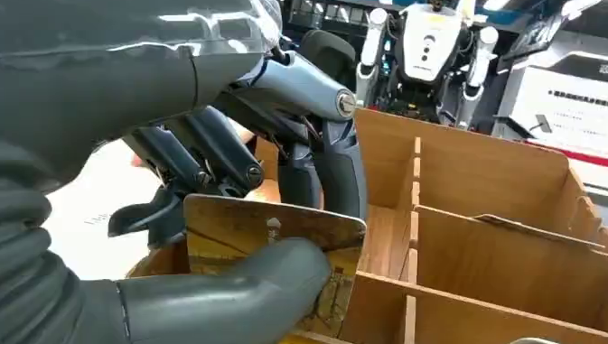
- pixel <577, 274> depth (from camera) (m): 0.159
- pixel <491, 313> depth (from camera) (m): 0.131
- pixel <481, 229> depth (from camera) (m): 0.166
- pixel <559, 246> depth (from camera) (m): 0.159
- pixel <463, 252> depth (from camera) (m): 0.171
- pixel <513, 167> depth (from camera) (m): 0.222
